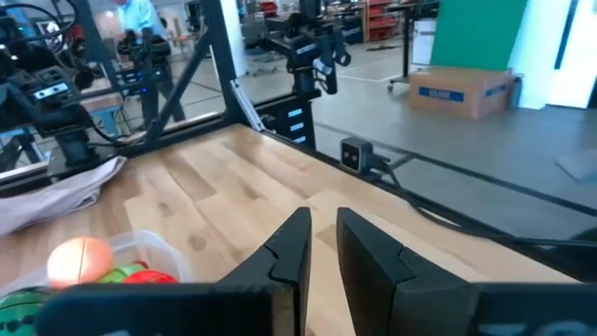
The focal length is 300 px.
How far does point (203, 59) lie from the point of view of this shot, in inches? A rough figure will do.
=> 29 in.
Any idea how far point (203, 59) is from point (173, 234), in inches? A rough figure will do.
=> 19 in.
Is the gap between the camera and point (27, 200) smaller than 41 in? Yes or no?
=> Yes.
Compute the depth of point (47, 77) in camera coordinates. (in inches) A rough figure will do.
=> 19 in.
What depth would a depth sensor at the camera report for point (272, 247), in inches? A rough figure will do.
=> 3 in.
